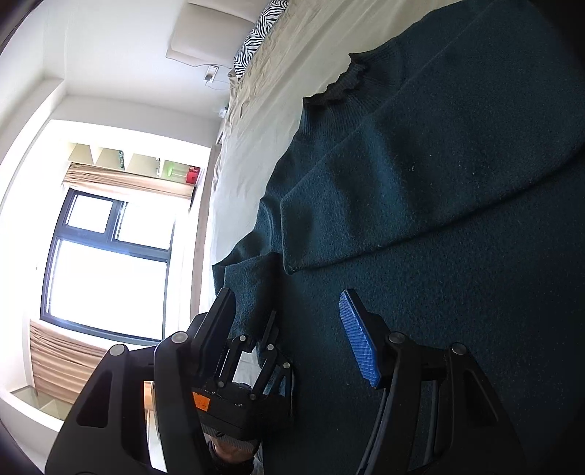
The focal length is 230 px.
what is the distance from camera to the point at (270, 160) minus the distance to the point at (407, 78)
[feet]
approx. 0.8 feet

How far from the camera would you say the point at (123, 223) is in feet?
approx. 6.9 feet

What's the depth to the point at (137, 333) in feet?
approx. 6.0 feet

